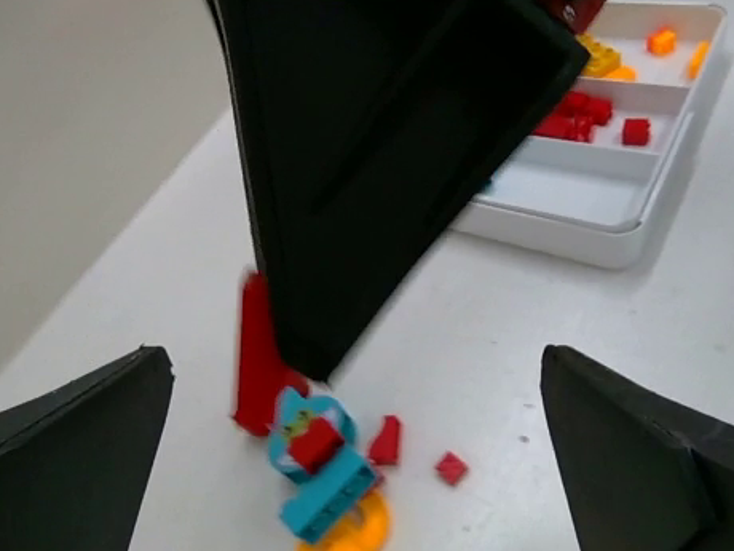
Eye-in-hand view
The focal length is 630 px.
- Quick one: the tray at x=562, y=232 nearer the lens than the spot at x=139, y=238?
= Yes
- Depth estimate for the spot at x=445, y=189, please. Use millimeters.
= 127
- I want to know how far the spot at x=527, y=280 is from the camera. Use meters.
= 0.490
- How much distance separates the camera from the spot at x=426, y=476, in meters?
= 0.422
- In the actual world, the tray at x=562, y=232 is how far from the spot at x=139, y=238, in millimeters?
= 434
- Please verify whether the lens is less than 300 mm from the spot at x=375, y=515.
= No
